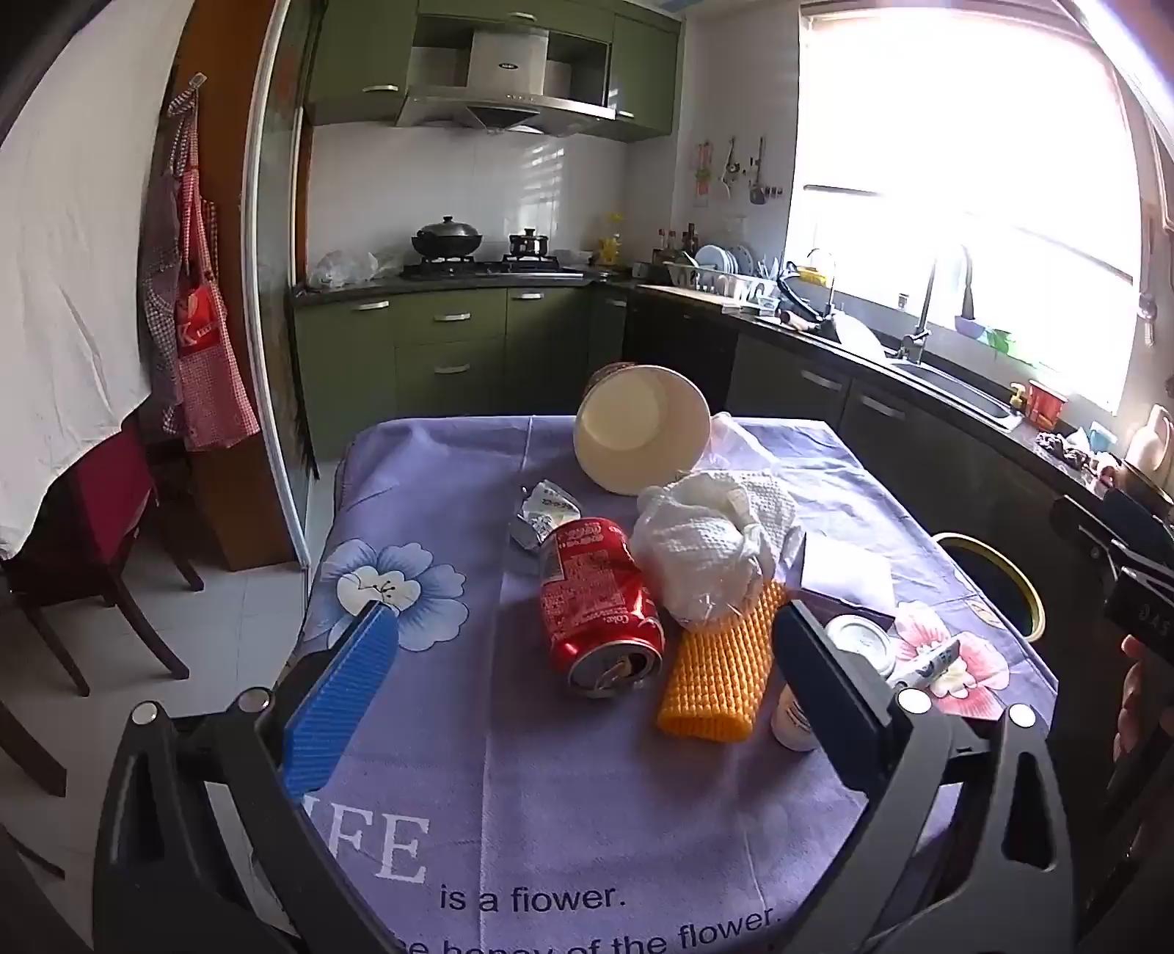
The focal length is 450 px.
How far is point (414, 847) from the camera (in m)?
0.153
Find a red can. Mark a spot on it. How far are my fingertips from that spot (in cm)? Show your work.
Where the fingertips would meet: at (583, 598), depth ≈ 13.1 cm
Red can: at (605, 630), depth ≈ 22.9 cm
Ahead = object depth - fingertip depth = 22.9 - 13.1 = 9.8 cm
Right of the fingertips ≈ 1.2 cm
Down from the fingertips ≈ 4.4 cm
Distance = sqrt(ahead^2 + right^2 + down^2) = sqrt(9.8^2 + 1.2^2 + 4.4^2) = 10.8 cm
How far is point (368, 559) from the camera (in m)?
0.335
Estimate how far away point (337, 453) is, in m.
1.724
